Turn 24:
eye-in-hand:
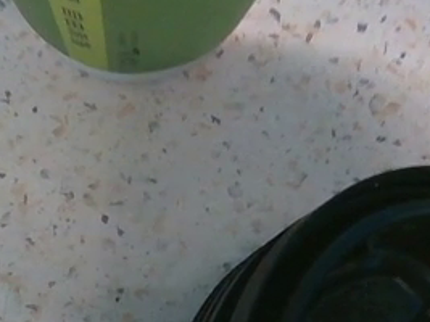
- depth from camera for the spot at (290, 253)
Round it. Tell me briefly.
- Around 10 cm.
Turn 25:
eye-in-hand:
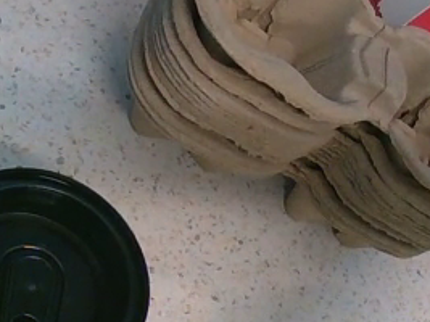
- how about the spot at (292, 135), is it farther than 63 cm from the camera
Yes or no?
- no
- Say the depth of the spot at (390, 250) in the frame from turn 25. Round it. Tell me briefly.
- The depth is 35 cm.
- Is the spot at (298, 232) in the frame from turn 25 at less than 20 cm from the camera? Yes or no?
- no
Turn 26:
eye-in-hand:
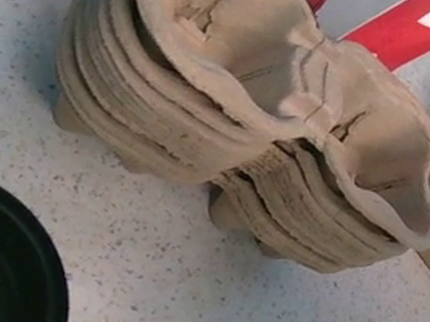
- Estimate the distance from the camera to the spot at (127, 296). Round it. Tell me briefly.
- Roughly 32 cm.
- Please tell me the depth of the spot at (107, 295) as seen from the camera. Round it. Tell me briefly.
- The spot at (107, 295) sits about 31 cm away.
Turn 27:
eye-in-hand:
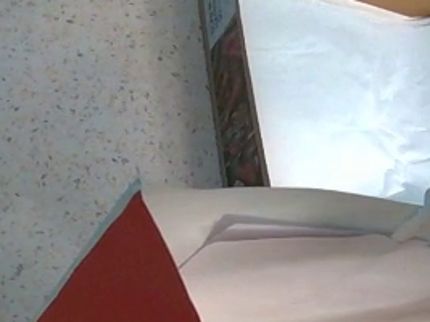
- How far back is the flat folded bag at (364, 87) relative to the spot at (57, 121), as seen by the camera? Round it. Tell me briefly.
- It's 8 cm deeper.
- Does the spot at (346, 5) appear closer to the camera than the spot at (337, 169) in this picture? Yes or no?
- no
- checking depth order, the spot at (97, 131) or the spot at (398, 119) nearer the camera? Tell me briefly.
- I'd say the spot at (97, 131).
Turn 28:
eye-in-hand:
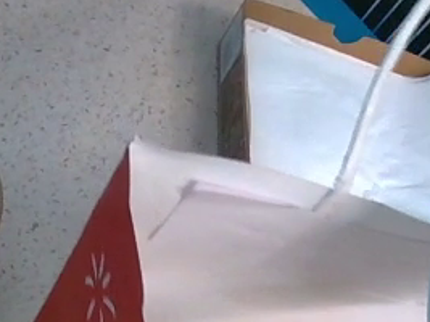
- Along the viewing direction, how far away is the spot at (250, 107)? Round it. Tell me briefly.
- Looks like 51 cm.
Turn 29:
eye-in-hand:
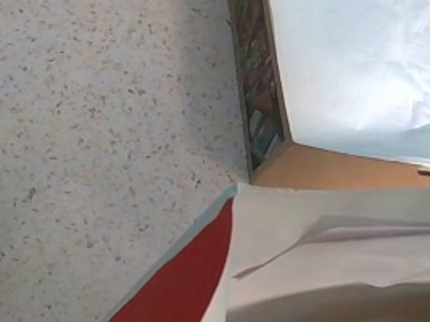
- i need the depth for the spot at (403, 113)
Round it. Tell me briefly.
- The spot at (403, 113) sits about 43 cm away.
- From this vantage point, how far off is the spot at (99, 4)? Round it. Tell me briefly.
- Close to 43 cm.
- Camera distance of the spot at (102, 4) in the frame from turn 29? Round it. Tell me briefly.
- Roughly 43 cm from the viewpoint.
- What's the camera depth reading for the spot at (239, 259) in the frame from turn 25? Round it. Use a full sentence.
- The camera is 36 cm from the spot at (239, 259) in the frame from turn 25.
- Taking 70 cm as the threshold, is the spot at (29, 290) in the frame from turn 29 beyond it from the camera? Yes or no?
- no
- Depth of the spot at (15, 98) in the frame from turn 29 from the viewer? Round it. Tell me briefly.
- Around 38 cm.
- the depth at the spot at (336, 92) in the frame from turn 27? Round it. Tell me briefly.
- 46 cm or so.
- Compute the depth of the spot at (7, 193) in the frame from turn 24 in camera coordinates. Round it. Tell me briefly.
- About 16 cm.
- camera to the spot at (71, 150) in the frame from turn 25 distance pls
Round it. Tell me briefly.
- It's 33 cm away.
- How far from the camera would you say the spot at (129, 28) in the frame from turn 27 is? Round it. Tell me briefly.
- Close to 46 cm.
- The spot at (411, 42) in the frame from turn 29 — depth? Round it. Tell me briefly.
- Somewhere near 46 cm.
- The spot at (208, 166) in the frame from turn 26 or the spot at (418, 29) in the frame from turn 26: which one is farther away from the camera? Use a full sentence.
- The farther one is the spot at (418, 29) in the frame from turn 26.
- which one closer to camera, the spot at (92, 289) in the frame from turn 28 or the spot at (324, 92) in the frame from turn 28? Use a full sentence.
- That would be the spot at (92, 289) in the frame from turn 28.
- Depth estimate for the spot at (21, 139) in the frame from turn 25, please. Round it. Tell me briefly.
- Close to 32 cm.
